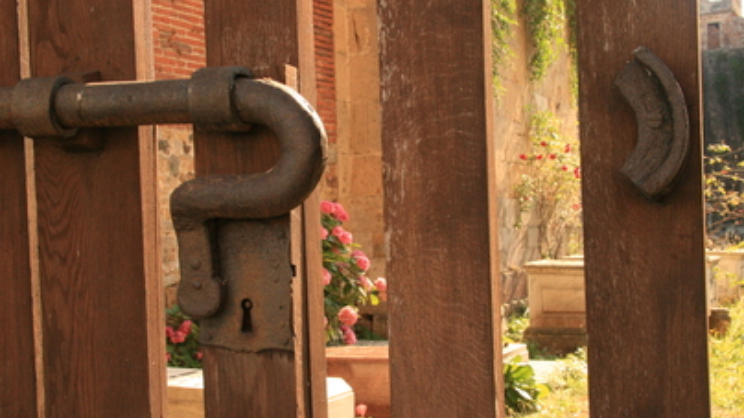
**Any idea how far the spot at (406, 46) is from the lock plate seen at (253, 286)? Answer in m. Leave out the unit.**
0.214

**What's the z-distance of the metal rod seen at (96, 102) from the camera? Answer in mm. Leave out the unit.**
1108

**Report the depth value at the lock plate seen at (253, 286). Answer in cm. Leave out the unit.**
110.6

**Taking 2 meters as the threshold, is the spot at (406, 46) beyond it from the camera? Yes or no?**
no

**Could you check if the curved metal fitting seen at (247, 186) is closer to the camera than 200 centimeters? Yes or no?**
yes

